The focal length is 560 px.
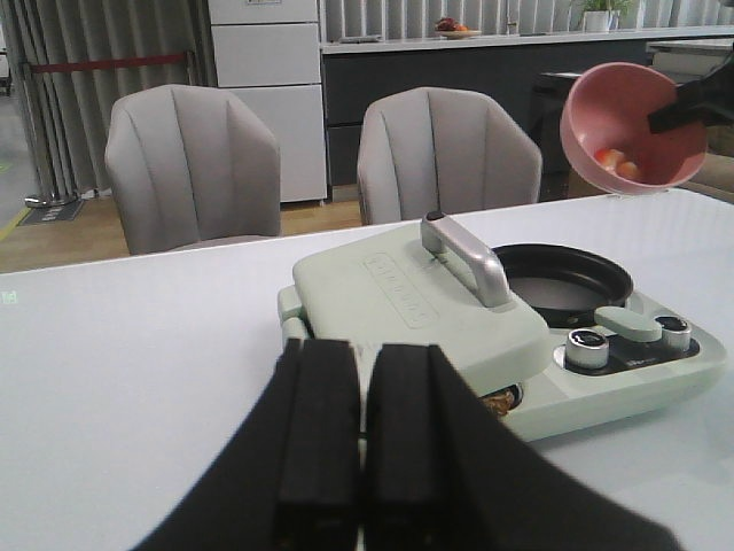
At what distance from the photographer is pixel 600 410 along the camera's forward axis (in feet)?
1.473

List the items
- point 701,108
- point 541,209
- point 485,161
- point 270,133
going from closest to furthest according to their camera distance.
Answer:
point 701,108, point 541,209, point 485,161, point 270,133

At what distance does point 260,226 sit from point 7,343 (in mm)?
1139

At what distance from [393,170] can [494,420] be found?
53.65 inches

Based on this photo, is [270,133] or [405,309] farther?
[270,133]

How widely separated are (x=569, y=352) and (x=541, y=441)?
0.253 feet

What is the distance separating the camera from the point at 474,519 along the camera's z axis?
0.063m

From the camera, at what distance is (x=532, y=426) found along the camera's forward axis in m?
0.432

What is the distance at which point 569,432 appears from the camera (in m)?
0.448

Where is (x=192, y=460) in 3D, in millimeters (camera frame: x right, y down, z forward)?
(-145, 174, 467)

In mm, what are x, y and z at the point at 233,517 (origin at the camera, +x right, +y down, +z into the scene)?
(-15, 30, 64)

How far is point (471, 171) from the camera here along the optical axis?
1477 millimetres

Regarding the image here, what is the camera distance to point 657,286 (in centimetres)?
73.6

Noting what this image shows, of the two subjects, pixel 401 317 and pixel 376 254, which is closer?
pixel 401 317

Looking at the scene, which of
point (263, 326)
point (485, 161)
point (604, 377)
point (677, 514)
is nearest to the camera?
point (677, 514)

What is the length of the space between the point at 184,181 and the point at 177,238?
170 millimetres

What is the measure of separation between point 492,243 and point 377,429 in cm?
82.0

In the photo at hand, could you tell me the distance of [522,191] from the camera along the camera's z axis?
1.426 metres

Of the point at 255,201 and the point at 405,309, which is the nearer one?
the point at 405,309

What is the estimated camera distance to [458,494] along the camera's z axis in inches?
2.81

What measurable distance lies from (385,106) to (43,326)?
3.251ft

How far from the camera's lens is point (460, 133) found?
147.1cm

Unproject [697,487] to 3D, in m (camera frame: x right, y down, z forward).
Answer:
(0.248, 0.178, 0.426)
